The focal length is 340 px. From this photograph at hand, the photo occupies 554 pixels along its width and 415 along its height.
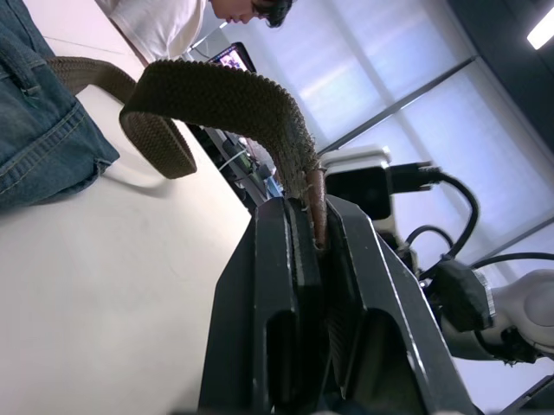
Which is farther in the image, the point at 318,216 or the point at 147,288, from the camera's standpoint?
the point at 147,288

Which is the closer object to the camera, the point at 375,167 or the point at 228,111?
the point at 228,111

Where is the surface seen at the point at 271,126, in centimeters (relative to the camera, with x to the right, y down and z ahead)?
(-0.1, -1.9, 8.1)

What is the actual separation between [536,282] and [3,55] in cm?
41.1

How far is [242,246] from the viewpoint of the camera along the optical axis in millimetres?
68

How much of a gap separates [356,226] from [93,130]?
0.241 m

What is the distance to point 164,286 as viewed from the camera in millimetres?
234

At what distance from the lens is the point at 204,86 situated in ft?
0.261

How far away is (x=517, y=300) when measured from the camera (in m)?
0.274

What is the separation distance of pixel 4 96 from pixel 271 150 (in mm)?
177

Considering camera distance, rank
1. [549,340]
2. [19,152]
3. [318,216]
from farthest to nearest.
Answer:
[549,340]
[19,152]
[318,216]

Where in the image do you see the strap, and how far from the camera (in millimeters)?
(235, 99), 80 millimeters

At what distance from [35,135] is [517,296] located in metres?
0.366

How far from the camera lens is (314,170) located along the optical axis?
0.077 metres

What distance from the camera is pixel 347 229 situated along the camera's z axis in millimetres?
68

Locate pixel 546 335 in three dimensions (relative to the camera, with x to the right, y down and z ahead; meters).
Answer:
(0.205, 0.099, 0.251)

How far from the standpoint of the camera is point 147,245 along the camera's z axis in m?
0.247

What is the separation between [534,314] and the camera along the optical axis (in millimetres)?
260
